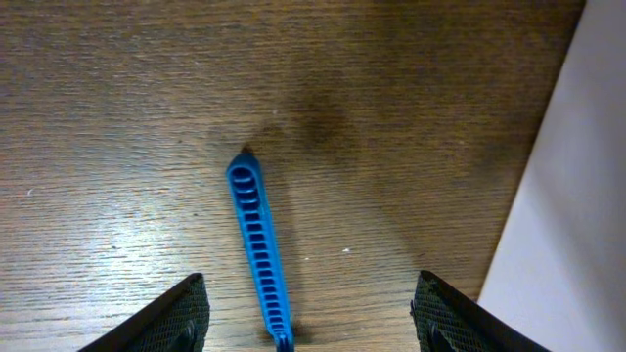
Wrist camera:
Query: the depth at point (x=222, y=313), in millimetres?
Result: The camera is 147 millimetres from point (x=222, y=313).
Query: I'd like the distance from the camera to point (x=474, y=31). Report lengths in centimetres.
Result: Around 9.3 centimetres.
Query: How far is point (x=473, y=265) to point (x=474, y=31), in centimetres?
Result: Around 9.2 centimetres.
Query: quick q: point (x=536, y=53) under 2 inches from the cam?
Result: no
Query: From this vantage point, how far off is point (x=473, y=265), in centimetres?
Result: 13.3 centimetres, roughly.
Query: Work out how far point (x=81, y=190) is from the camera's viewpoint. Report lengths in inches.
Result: Maybe 4.7 inches.
